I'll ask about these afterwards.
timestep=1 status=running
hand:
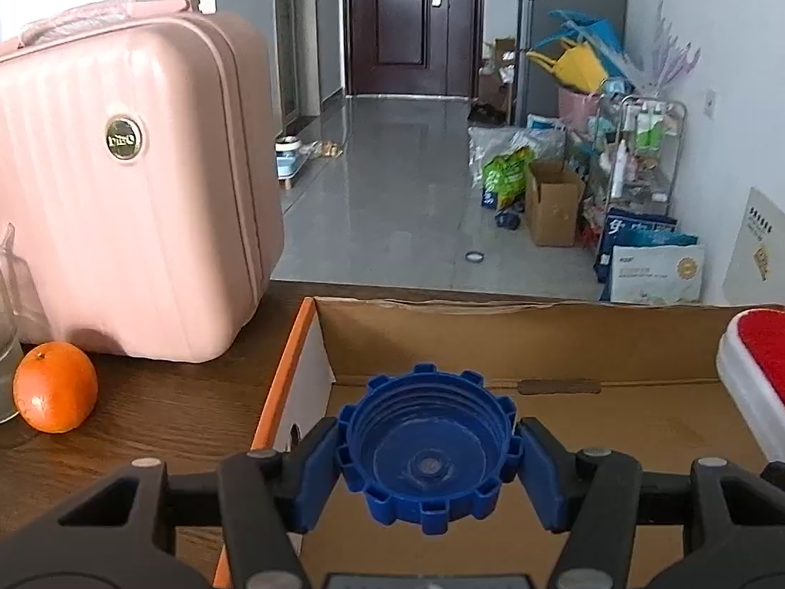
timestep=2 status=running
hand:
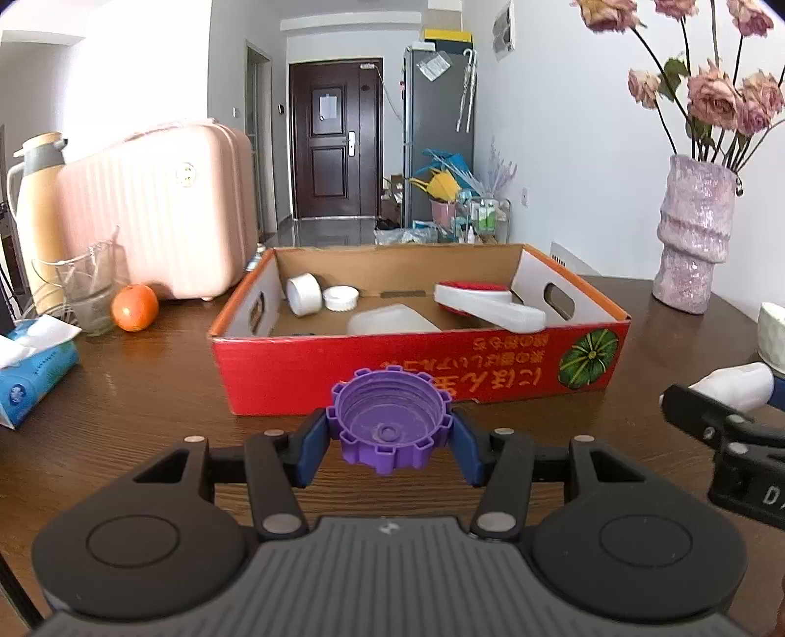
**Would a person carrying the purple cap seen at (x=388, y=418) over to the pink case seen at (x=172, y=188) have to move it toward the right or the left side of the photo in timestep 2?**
Left.

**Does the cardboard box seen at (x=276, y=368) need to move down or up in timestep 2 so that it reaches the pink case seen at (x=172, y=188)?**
Up.

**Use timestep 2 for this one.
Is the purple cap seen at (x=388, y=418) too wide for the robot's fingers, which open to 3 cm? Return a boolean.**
True

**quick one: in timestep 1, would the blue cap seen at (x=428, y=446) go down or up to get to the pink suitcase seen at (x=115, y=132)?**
Up.

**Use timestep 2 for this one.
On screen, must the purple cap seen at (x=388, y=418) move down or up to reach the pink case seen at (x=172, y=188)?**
Up.

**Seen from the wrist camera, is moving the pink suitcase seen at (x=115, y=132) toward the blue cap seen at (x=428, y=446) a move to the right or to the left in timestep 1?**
Right.

